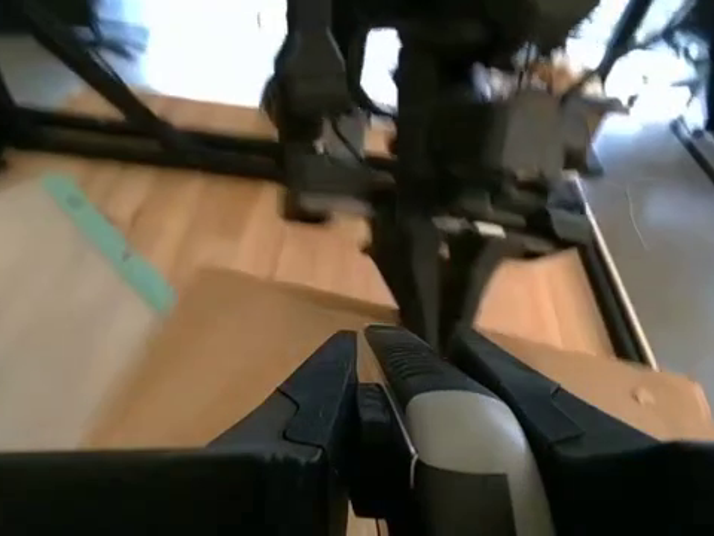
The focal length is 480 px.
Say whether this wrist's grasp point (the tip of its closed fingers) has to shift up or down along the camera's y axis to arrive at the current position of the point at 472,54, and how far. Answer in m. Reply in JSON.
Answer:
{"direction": "up", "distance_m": 0.125}

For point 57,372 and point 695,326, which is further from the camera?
point 695,326

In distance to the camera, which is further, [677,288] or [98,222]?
[677,288]

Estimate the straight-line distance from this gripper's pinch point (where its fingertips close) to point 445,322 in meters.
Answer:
0.173

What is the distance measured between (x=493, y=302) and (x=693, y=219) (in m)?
2.003

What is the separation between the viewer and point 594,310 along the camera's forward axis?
21.06 inches

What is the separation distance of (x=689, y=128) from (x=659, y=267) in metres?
1.254

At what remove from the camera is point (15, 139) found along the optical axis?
58.8 cm

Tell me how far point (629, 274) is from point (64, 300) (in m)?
1.821

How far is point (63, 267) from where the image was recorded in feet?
1.584

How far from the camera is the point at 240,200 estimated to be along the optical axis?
1.922ft

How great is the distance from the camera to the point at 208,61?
2362 mm

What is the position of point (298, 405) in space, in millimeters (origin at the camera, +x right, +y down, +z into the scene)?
(-8, 20, 69)

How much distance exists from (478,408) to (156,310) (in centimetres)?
44.7

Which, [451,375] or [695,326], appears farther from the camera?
[695,326]

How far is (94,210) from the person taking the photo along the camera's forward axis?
0.542 meters

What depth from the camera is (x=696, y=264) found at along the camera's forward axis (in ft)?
6.013

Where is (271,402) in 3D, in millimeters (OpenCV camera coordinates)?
(-12, 20, 70)

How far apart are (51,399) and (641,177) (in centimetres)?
246.5

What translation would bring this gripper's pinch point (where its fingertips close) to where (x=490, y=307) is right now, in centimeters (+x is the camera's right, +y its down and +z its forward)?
(13.3, 2.4, 40.9)

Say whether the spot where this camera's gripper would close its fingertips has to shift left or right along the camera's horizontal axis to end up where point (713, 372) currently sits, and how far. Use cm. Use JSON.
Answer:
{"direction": "right", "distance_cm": 110.1}

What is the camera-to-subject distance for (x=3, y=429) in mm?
369

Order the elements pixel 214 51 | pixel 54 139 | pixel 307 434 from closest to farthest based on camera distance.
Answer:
pixel 307 434 → pixel 54 139 → pixel 214 51

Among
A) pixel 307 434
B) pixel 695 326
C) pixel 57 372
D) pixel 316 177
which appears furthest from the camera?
pixel 695 326

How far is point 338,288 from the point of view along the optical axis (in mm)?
510

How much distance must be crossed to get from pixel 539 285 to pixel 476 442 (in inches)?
20.81

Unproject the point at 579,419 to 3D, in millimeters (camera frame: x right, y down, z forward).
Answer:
(30, 21, 65)
